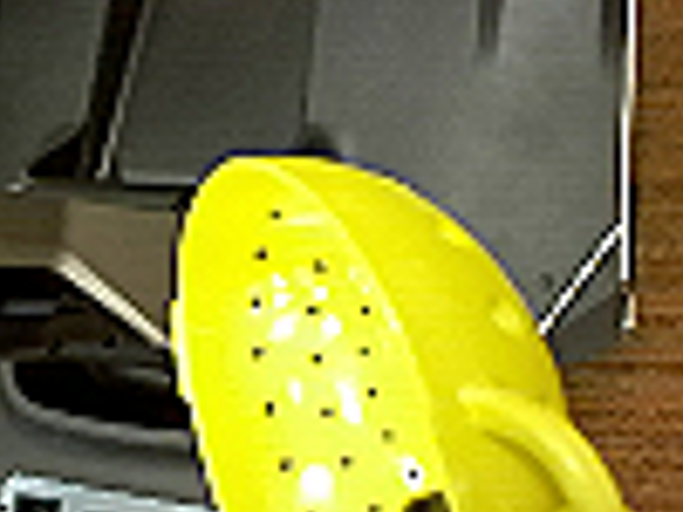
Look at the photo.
Which is at a greater distance from the camera, the point at 283,174 or the point at 221,51? The point at 221,51
Is the point at 659,153 in excess of 0.4 meters from the lens? Yes
When you look at this photo, can you tell me which of the two, the point at 440,221 or the point at 351,433, is positioned farther away from the camera that took it? The point at 351,433
What's the camera's distance to the point at 604,276? 0.379 meters
Using depth, how far is the point at 221,51 from the point at 659,153? 0.467 meters
the depth at the point at 71,92? 0.542 meters
I'm wondering how far the point at 283,174 is from the point at 351,433. 0.091 meters
